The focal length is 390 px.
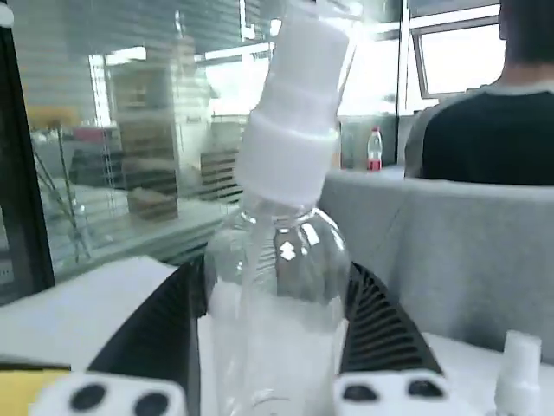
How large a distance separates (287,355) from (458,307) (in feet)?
1.439

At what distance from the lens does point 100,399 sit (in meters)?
0.070

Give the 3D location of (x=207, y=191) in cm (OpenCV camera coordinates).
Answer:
(-20.3, -4.5, 101.3)

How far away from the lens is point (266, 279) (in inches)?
4.33

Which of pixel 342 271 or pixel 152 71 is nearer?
pixel 342 271

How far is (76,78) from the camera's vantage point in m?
0.732

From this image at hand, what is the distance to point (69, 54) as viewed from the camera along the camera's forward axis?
28.29 inches

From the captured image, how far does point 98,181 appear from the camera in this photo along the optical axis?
78.4 centimetres

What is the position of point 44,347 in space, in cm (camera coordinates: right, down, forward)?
(-31.0, 18.0, 50.3)

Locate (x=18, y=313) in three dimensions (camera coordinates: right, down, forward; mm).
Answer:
(-409, 161, 598)

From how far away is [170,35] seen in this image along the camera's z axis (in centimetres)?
88.0

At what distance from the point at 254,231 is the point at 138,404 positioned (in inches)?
2.01

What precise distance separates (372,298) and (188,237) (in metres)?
0.909

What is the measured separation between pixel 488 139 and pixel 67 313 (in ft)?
2.343

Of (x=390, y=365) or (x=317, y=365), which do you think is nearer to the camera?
(x=390, y=365)

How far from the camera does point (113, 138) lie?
2.624 feet

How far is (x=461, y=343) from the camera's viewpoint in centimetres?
49.7

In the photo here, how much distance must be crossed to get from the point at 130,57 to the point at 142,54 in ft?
0.102

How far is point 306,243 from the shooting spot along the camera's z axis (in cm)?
11.0

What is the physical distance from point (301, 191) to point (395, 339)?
0.139 feet

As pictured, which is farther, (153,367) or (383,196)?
(383,196)

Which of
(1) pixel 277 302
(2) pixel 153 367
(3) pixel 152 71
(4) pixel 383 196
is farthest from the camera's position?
(3) pixel 152 71

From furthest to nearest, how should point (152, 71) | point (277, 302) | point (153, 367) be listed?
point (152, 71), point (277, 302), point (153, 367)
